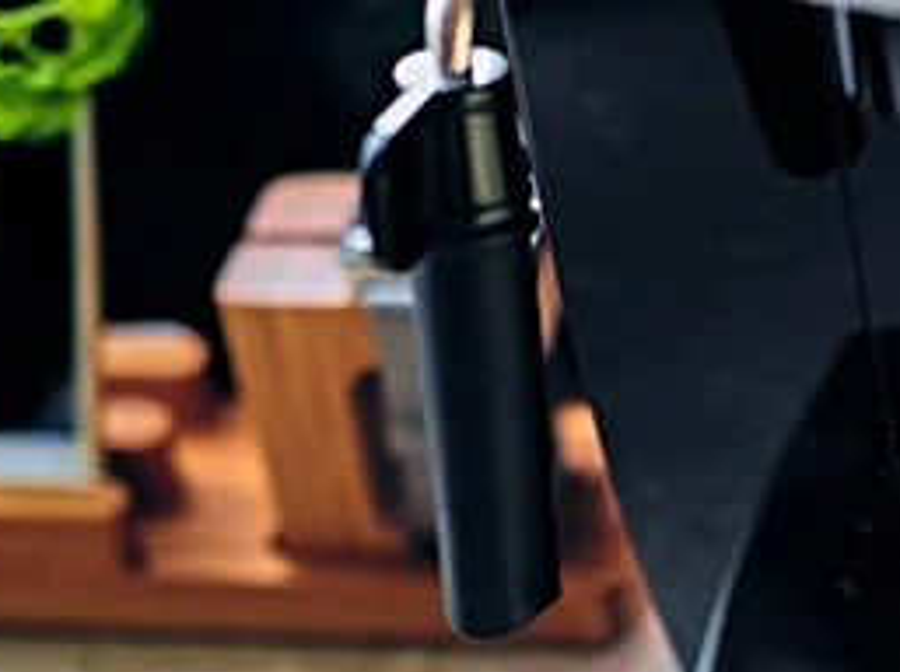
Say the depth of the wooden block near (306, 397). I need it in mm. A rough figure will do. Digits only. 869
